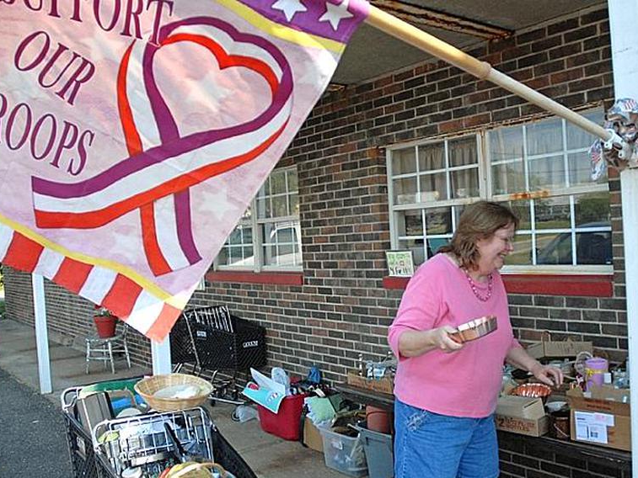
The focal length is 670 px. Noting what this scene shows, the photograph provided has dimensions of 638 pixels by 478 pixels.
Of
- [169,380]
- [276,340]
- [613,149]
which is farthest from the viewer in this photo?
[276,340]

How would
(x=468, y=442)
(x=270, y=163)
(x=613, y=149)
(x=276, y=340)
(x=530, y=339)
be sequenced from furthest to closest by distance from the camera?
(x=276, y=340)
(x=530, y=339)
(x=468, y=442)
(x=613, y=149)
(x=270, y=163)

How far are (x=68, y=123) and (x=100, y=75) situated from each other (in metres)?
0.16

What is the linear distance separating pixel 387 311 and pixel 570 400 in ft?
7.41

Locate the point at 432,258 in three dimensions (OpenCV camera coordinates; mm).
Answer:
(484, 84, 2842)

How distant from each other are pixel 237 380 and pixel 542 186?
395 centimetres

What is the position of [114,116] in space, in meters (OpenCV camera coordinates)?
(-0.56, -0.33, 1.80)

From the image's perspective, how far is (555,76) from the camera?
4.18 m

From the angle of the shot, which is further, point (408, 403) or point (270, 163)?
point (408, 403)

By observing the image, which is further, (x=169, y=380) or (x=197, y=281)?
(x=169, y=380)

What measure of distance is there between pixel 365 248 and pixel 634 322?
3486mm

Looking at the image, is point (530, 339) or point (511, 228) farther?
point (530, 339)

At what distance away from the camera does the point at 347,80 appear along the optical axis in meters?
5.53

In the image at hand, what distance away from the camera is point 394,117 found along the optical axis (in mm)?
5323

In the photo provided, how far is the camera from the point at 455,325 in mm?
2685

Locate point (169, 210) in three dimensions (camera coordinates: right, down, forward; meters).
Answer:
(-0.40, -0.08, 1.78)

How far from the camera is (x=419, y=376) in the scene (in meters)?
2.77

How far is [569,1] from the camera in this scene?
3.87 m

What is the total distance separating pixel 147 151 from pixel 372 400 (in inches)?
116

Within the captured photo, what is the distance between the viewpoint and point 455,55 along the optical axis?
6.30 feet

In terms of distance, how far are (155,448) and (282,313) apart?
141 inches

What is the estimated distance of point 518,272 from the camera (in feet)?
15.2

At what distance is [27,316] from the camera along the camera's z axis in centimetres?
1462
